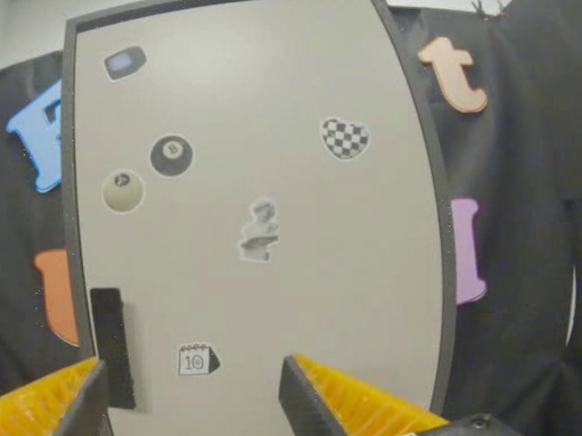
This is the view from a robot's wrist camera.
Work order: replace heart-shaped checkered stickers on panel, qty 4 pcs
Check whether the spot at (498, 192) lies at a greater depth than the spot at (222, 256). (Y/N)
Y
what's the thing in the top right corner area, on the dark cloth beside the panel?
an orange letter t
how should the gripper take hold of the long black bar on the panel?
Close the fingers across its narrow width, around the middle of the bar.
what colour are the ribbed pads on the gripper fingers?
yellow-orange
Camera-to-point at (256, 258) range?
approximately 12.3 inches
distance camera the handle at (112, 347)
approximately 11.6 inches
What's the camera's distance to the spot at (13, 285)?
approximately 30.9 inches
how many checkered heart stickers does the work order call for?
The work order calls for 4 pcs.
